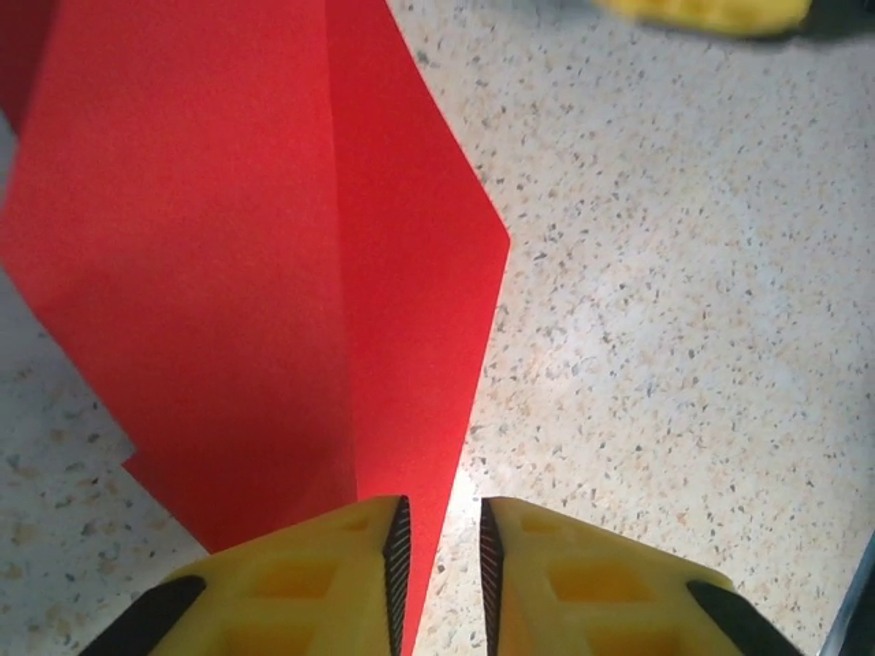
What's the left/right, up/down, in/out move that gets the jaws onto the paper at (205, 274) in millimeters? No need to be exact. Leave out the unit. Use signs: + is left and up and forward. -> 52, 31, 40
